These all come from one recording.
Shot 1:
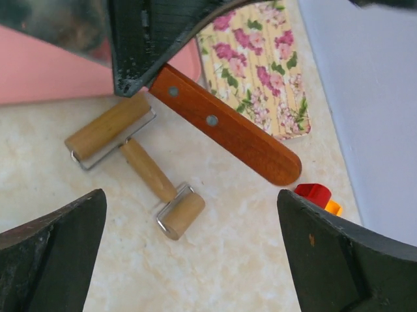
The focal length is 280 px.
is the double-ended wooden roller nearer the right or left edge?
left

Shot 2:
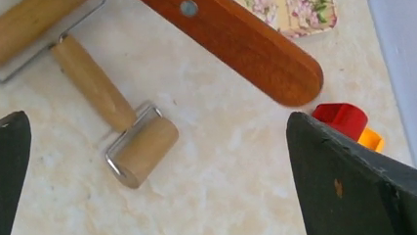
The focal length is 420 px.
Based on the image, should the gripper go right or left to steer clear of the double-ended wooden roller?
right

